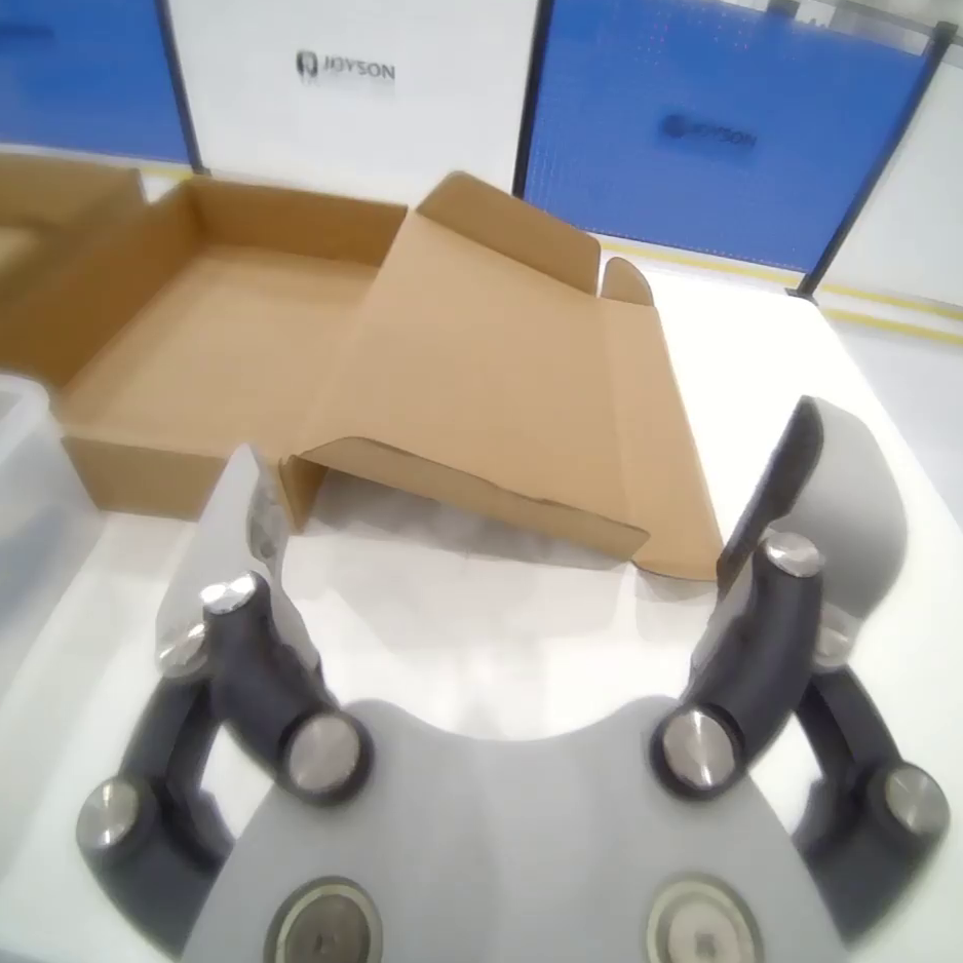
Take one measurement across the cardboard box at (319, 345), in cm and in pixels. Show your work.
True span ~ 49.3 cm
Endpoints: (2, 308), (676, 388)
Span in the image = sqrt((676 - 2)**2 + (388 - 308)**2) = 679 px
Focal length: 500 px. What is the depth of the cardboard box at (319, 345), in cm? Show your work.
Depth = focal length * true span / span in the image = 500 * 49.3 / 679 = 36.3 cm
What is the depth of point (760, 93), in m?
1.929
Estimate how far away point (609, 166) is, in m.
2.153
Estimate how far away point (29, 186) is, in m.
0.446
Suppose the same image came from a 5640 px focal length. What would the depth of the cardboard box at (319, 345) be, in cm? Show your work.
Depth = focal length * true span / span in the image = 5640 * 49.3 / 679 = 409.5 cm
